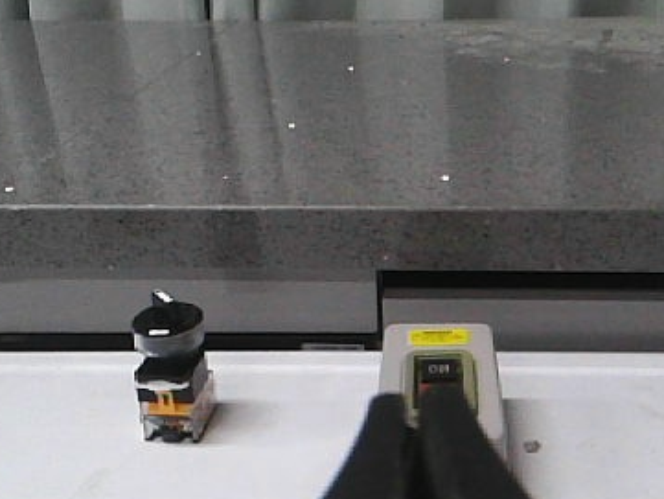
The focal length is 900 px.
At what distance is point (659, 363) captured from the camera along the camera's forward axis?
1.705 ft

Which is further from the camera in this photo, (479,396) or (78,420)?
(78,420)

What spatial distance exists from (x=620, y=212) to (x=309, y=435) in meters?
0.206

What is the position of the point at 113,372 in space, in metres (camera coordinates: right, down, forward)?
(-0.127, 0.072, 0.548)

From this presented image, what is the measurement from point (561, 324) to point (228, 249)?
0.669ft

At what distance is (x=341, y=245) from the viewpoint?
20.43 inches

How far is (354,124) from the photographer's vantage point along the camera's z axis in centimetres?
67.6

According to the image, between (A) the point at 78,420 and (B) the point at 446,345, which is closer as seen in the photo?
(B) the point at 446,345

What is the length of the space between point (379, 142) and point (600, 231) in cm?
18.8

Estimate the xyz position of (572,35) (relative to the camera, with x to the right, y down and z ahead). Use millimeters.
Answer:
(260, -231, 955)

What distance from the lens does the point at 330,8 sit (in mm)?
1136

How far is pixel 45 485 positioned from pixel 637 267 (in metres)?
0.327

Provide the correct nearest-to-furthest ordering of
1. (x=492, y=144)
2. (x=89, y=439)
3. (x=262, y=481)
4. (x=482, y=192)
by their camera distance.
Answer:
(x=262, y=481)
(x=89, y=439)
(x=482, y=192)
(x=492, y=144)

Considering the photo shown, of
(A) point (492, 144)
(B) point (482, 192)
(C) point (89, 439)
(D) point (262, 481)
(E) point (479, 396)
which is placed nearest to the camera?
(E) point (479, 396)

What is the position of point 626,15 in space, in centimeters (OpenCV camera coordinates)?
(36.4, -28.9, 108.8)

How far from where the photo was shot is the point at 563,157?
0.578 meters

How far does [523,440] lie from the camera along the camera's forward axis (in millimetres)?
462

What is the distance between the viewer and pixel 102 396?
1.718 feet

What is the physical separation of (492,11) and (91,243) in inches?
29.56

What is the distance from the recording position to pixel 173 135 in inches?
26.06

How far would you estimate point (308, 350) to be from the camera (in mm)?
564

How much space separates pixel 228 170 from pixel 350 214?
0.110 metres

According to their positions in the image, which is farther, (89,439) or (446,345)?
(89,439)
